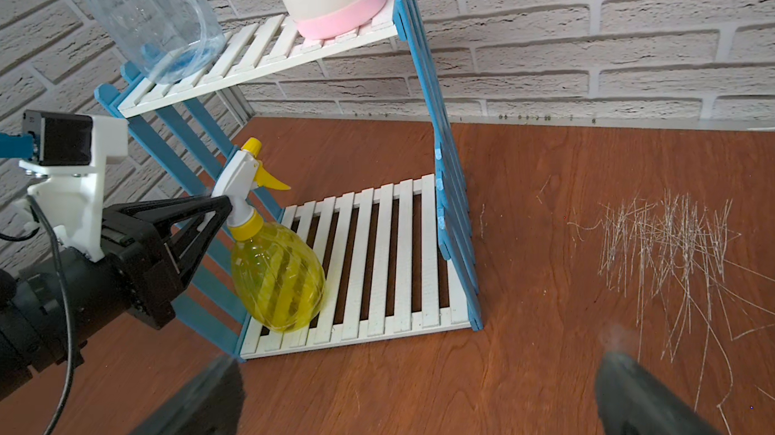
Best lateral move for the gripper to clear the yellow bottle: right.
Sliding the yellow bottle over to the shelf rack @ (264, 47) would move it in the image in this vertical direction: up.
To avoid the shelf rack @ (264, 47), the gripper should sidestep right.
